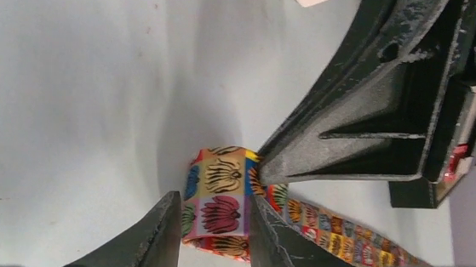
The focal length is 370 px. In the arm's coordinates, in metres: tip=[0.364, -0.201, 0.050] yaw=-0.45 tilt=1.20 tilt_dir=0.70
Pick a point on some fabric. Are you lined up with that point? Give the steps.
Fabric: at (221, 184)
Where the gripper would land if lowered straight down: (146, 202)
Offset right in the picture: about 0.018 m
Offset up in the picture: about 0.009 m
Picture right, in the arm's axes = (cos(yaw), sin(yaw)) = (cos(-0.45), sin(-0.45)) = (0.900, -0.435)
Picture up, in the arm's axes = (-sin(yaw), cos(yaw)) = (0.435, 0.900)
Move = offset right * picture right + offset up * picture up = 0.018 * (0.900, -0.435) + 0.009 * (0.435, 0.900) = (0.020, 0.000) m
Target = tip + move = (0.364, -0.201) + (0.020, 0.000) = (0.384, -0.201) m
Length of the move = sqrt(0.020^2 + 0.000^2) = 0.02000 m
Lined up (within 0.02 m)? 0.02000 >= 0.02, so no
